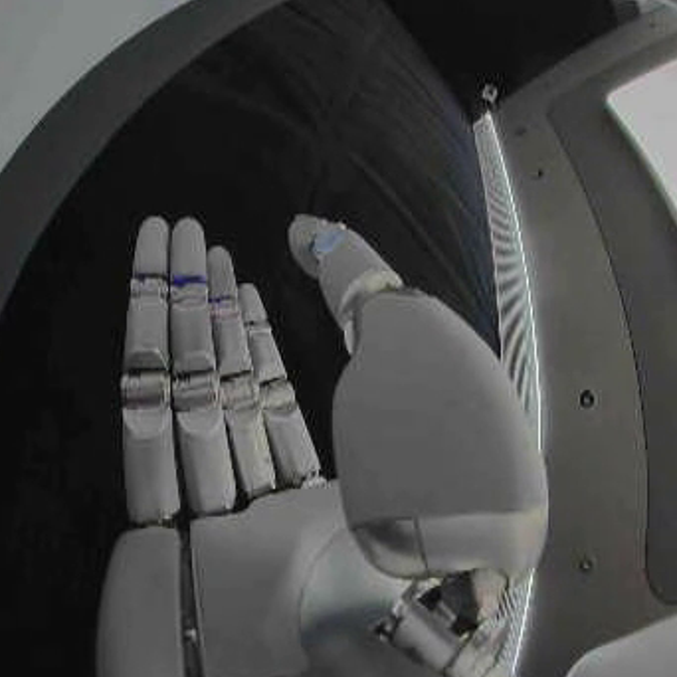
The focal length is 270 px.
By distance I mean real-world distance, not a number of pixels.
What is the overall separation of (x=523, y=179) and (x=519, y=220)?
0.369 meters

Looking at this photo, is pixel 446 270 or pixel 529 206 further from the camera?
pixel 529 206

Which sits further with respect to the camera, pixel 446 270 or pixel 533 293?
pixel 533 293

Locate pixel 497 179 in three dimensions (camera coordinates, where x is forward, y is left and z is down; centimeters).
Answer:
(213.5, -154.2, -120.7)

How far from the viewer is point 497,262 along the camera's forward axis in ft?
6.393

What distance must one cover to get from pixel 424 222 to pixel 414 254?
216 mm

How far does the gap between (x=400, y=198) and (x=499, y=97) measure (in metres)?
2.585

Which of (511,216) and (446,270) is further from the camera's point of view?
(511,216)

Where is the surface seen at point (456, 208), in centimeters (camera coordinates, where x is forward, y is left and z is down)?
(157.7, -77.6, -67.2)

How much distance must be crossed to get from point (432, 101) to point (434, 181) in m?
0.824

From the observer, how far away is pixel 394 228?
1.034 meters

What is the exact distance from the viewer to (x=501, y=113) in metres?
2.222

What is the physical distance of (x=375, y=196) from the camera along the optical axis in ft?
3.180

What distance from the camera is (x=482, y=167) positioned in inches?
91.98

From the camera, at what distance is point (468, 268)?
1.530 meters

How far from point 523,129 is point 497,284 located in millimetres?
1383

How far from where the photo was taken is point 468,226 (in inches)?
65.94

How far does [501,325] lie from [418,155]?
1.159 meters

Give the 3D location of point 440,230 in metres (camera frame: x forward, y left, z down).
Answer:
(1.337, -0.552, -0.461)

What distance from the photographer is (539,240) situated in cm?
166.5

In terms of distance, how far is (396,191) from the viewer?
3.574ft
